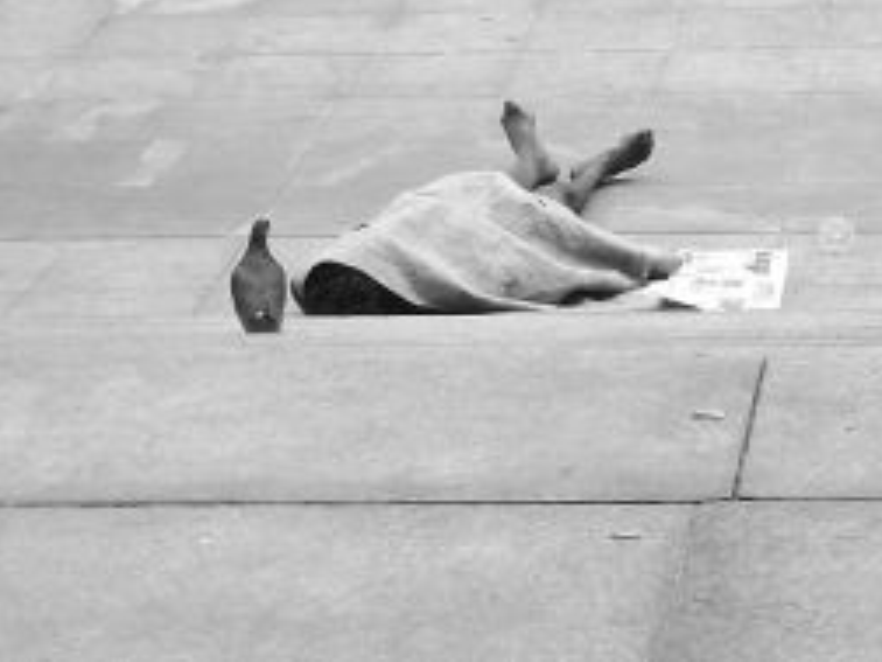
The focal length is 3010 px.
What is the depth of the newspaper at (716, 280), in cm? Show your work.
Edge pixels: (648, 287), (786, 284)
True size ≈ 33.2 cm
Size in pixels = √((786 - 648)² + (287 - 284)²) = 138 px
Distance from the camera = focal length × true size / size in pixels = 3010 × 33.2 / 138 = 724.1 cm
